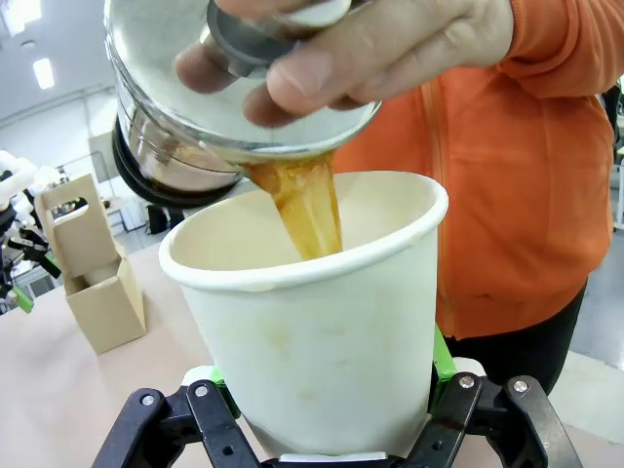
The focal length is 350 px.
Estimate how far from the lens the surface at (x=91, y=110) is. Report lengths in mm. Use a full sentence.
The estimated depth of the surface at (x=91, y=110) from the camera is 5039 mm.
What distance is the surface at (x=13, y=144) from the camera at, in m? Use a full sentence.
The estimated depth of the surface at (x=13, y=144) from the camera is 4.240 m.
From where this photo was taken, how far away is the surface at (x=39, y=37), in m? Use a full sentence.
The range from the camera to the surface at (x=39, y=37) is 2.218 m.
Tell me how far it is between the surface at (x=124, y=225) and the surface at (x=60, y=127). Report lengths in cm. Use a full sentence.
In the real scene, the surface at (x=124, y=225) and the surface at (x=60, y=127) are separated by 214.1 cm, point to point.
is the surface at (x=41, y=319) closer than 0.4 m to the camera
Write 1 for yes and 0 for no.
0
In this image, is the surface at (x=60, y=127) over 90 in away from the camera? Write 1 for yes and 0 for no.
1
